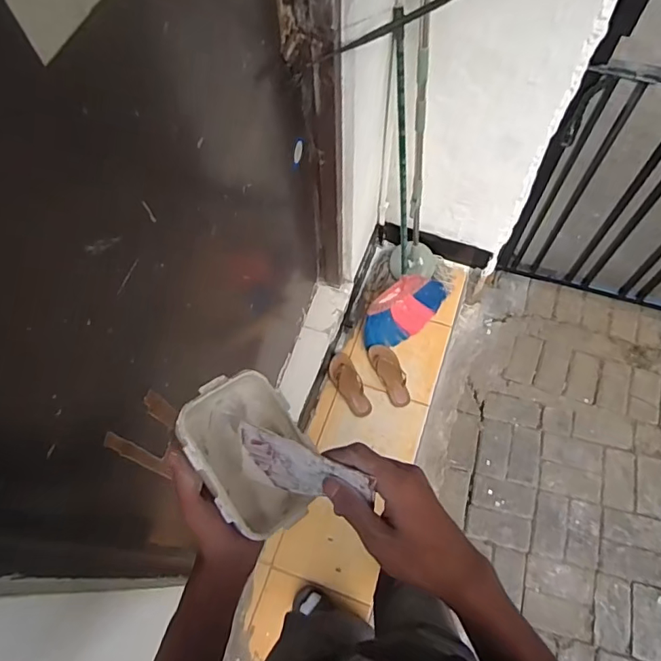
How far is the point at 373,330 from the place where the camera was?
1.720 m

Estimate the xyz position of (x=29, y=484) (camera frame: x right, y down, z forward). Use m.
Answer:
(-0.322, 0.165, 0.542)

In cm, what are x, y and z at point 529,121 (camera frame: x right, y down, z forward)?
(48.5, -50.9, 123.1)

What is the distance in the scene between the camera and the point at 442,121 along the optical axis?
52.00 inches

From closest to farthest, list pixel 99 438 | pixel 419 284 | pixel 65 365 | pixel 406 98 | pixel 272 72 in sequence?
pixel 65 365 → pixel 99 438 → pixel 272 72 → pixel 406 98 → pixel 419 284

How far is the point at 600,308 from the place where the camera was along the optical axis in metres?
2.052

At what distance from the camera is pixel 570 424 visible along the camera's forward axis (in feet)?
6.120

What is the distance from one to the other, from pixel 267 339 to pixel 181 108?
2.931 ft

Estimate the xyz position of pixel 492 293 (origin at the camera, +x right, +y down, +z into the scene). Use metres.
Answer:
(0.679, -0.155, 2.123)

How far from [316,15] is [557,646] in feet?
5.918

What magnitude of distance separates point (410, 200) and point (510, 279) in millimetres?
884

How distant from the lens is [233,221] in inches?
34.79

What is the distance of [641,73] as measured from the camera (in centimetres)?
122.3

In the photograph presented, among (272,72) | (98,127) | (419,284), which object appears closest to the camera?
(98,127)

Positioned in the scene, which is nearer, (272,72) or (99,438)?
(99,438)

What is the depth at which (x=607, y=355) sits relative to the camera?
196.7 centimetres

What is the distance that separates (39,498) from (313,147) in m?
0.889

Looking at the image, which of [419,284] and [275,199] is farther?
[419,284]

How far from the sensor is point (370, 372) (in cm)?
165.7

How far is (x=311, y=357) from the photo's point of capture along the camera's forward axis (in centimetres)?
154.0

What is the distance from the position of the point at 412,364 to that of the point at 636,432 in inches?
35.34

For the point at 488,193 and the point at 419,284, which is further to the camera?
the point at 419,284

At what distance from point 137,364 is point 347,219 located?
2.753 feet
